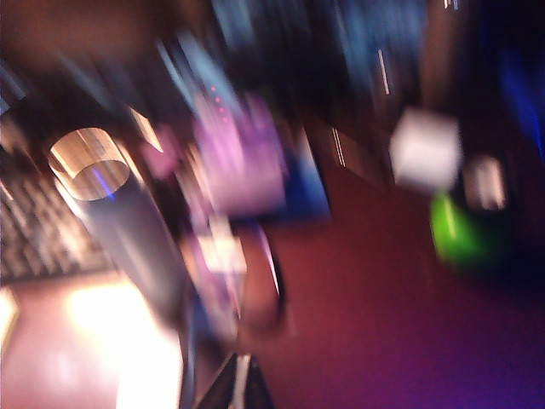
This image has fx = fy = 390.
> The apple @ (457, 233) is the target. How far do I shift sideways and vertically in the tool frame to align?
right: 19.7 cm; down: 14.8 cm
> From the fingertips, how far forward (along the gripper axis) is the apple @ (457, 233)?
28.7 cm
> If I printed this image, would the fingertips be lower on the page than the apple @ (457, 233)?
yes
